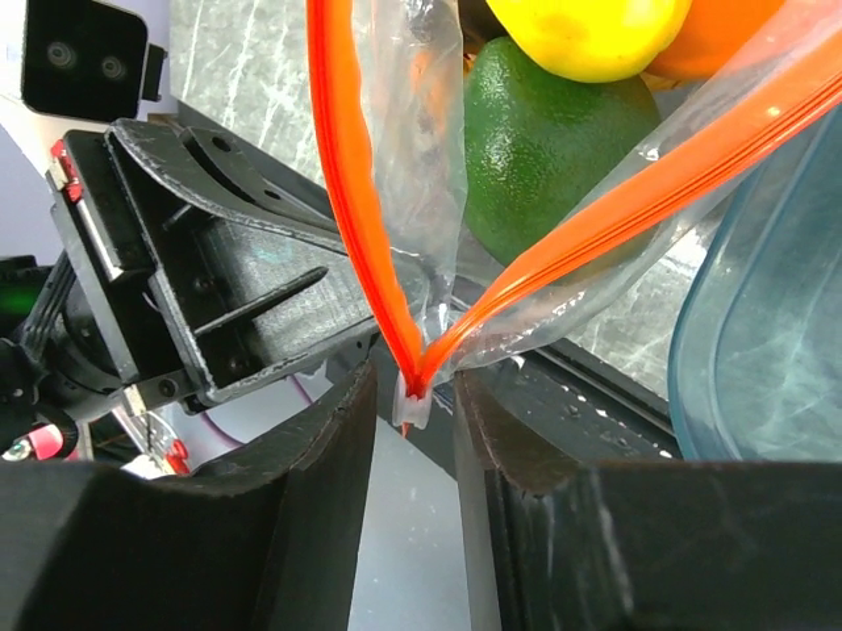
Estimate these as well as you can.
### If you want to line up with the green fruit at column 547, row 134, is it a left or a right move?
Horizontally, the green fruit at column 547, row 134 is offset from the gripper to the right.

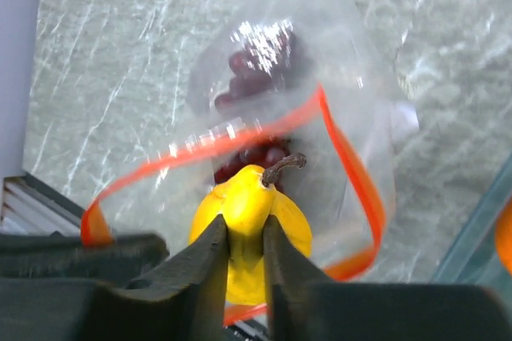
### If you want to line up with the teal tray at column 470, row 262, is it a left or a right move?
Horizontally, the teal tray at column 470, row 262 is offset from the gripper to the right.

